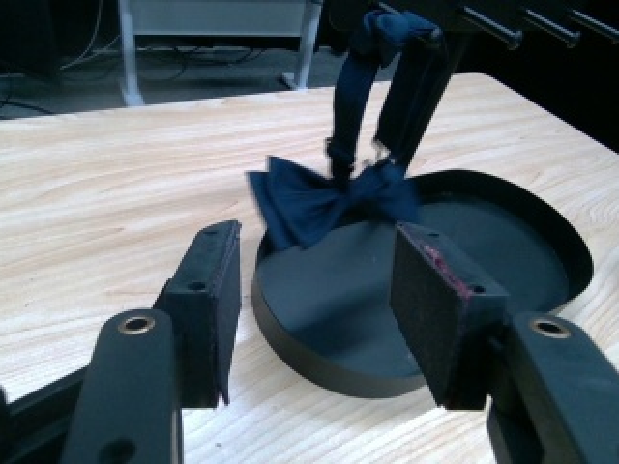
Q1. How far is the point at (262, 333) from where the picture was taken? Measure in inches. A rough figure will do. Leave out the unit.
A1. 11

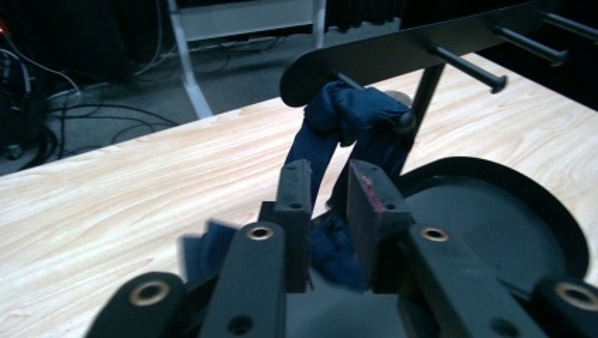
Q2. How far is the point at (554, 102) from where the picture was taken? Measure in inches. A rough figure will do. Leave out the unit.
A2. 19

